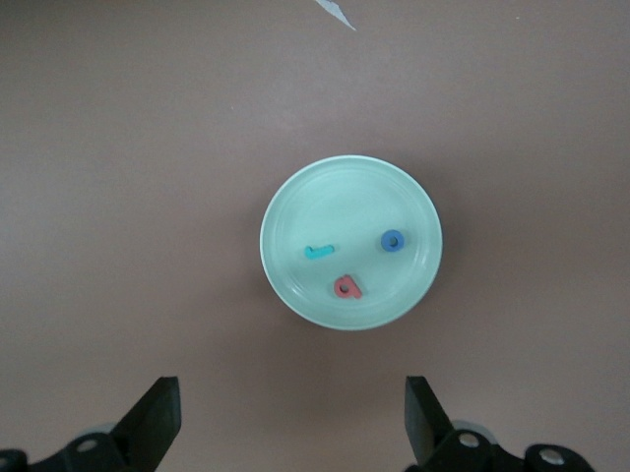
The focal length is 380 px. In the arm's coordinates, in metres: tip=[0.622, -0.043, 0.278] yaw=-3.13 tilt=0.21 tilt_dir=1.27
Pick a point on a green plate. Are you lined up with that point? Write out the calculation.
Green plate: pixel (327, 220)
Where the gripper would land: (324, 225)
Gap right in the picture ≈ 0.003 m
Gap up in the picture ≈ 0.006 m
Picture right, in the arm's axes = (cos(yaw), sin(yaw)) = (cos(-3.13), sin(-3.13)) = (-1.000, -0.012)
Picture up, in the arm's axes = (-sin(yaw), cos(yaw)) = (0.012, -1.000)
Move = gap right × picture right + gap up × picture up = 0.003 × (-1.000, -0.012) + 0.006 × (0.012, -1.000) = (-0.003, -0.006) m
New position = tip + move = (0.622, -0.043) + (-0.003, -0.006) = (0.619, -0.049) m
Distance to move = √((-0.003)² + (-0.006)²) = 0.007 m
Lined up (within 0.02 m)? 0.007 < 0.02, so yes
